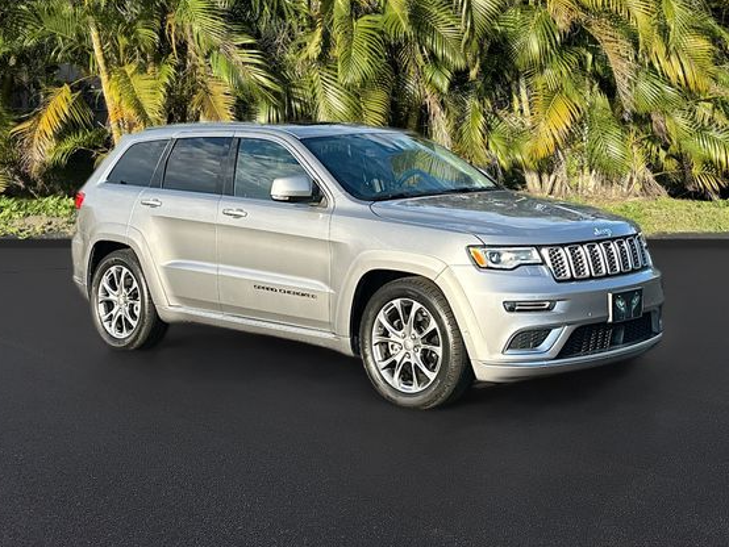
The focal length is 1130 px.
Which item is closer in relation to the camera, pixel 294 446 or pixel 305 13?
pixel 294 446

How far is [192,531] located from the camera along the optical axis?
15.5ft

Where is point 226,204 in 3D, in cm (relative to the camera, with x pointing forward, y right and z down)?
(779, -94, -47)

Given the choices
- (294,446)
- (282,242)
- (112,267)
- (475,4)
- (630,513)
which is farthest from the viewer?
(475,4)

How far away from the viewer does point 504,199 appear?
24.4 feet

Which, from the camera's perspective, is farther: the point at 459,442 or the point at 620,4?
the point at 620,4

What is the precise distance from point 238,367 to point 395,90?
10810 mm

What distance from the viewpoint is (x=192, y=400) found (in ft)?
23.2

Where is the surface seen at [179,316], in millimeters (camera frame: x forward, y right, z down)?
(8193, -1335, 309)

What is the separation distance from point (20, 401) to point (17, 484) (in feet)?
5.58

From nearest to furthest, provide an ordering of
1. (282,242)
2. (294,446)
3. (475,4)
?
(294,446), (282,242), (475,4)

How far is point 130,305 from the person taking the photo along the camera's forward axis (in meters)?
8.63

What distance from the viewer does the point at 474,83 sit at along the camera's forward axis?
18.5 m

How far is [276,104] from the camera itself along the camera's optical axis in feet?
57.0

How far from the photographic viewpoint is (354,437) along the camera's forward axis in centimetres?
617

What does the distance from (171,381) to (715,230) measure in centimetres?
1107

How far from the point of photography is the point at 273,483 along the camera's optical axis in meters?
5.37

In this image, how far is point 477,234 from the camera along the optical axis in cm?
641

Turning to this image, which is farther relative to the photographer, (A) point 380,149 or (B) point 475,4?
(B) point 475,4

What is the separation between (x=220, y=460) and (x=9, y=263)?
901 centimetres

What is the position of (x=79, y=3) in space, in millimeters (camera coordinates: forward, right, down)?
(17997, -4531, -4301)

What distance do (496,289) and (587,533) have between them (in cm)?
192

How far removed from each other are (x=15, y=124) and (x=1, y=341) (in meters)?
11.0
